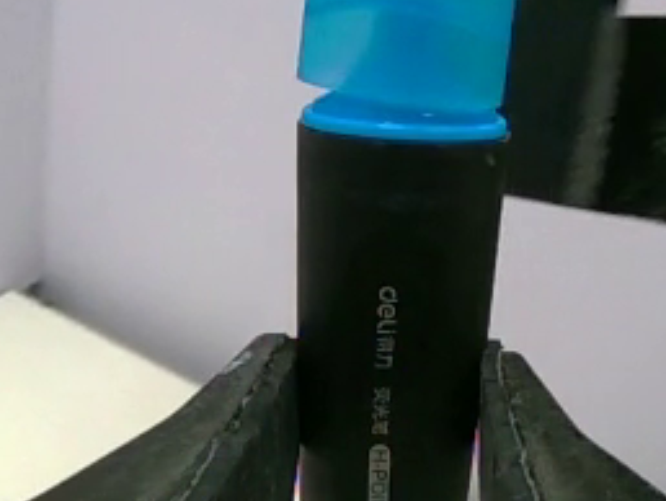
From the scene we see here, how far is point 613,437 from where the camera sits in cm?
76.3

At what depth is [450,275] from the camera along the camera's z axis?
0.133 meters

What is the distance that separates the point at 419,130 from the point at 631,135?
0.131 m

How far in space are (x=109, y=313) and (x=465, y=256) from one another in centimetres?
89.5

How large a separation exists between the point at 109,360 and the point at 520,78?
747 millimetres

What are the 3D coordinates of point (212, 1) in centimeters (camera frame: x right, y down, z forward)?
(-9.2, -19.4, 80.4)

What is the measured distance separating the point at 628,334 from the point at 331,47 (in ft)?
2.100

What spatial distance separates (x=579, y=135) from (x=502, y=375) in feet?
0.389

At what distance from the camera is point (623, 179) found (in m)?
0.240

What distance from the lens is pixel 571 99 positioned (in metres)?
0.233

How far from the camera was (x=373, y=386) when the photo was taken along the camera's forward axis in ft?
0.452

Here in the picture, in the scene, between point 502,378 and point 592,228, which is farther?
point 592,228

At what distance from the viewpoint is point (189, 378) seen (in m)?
0.966

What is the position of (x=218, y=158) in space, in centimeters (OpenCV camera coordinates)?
(-9.4, -7.6, 85.9)

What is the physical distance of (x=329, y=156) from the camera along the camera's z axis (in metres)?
0.129

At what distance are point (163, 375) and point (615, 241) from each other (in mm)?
423

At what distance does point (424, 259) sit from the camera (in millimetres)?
131

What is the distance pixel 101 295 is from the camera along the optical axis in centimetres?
98.9

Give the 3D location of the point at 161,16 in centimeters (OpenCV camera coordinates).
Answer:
(-13.6, -18.8, 83.4)
